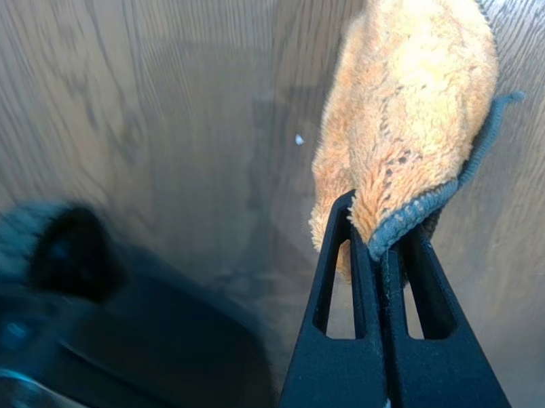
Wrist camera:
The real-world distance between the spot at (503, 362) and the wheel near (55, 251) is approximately 62.3 cm.
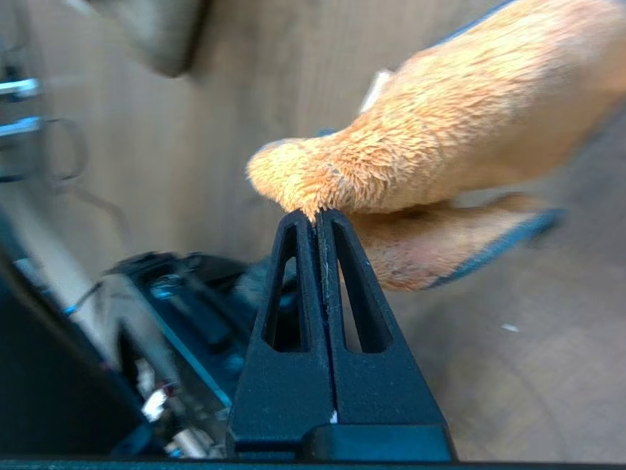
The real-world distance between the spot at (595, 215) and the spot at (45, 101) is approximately 137.8 cm.
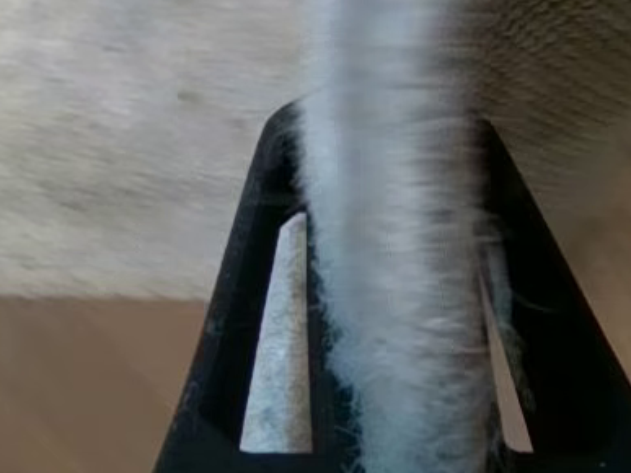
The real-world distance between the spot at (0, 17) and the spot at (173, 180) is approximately 8.9 cm.
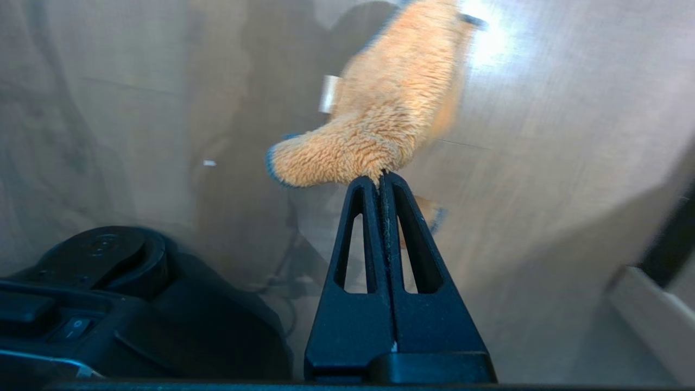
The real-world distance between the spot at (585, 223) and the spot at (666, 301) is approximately 14.0 cm.
